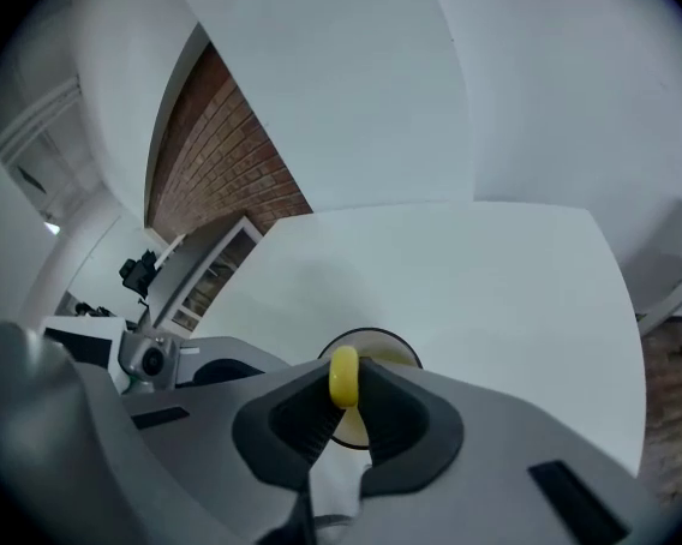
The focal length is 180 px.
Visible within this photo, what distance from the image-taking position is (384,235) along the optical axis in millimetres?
322

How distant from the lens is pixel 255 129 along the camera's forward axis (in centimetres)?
53.9

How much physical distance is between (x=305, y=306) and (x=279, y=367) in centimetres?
16.0

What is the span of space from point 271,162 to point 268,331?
670 millimetres

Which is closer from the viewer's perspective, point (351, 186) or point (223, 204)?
point (351, 186)

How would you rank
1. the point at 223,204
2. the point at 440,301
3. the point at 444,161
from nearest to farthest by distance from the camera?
the point at 440,301
the point at 444,161
the point at 223,204

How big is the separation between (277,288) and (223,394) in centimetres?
31.2

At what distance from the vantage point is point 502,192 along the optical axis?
35.7cm

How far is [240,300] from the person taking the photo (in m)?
0.391

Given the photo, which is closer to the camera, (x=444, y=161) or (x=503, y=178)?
(x=444, y=161)

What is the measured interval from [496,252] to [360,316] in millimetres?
213

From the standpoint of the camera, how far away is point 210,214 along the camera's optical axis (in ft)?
4.126

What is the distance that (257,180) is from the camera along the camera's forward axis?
76.7 centimetres

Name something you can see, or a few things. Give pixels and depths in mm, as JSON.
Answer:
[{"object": "yellow plastic brush", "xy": [346, 377], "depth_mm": 89}]

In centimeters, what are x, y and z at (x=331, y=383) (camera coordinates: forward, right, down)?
(8.7, -0.5, 5.8)

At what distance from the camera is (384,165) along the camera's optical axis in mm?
312

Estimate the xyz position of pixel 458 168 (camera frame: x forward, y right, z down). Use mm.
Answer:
(249, 199, -179)

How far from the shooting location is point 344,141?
30.6 centimetres
